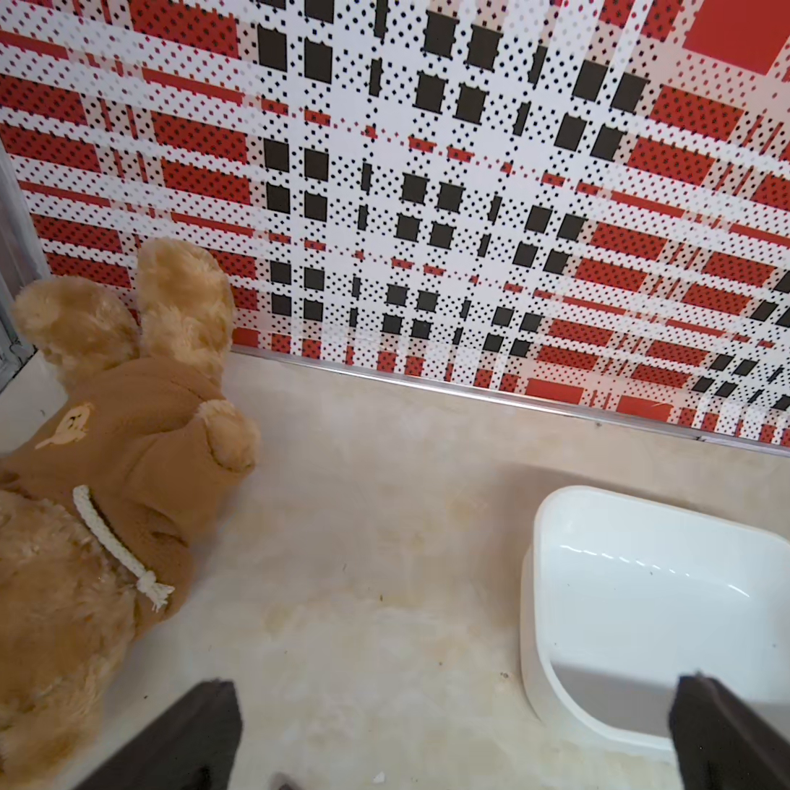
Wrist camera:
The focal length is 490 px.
Query: What is the depth gap between the gripper fingertips and the brown teddy bear located at (14, 570), along the approach direction only?
(A) 5.0 centimetres
(B) 10.8 centimetres
Result: (B)
Query: How far left/right must the TCP travel to sit in line with the brown teddy bear located at (14, 570)?
(A) right: 19.9 centimetres
(B) left: 19.9 centimetres
Result: (B)
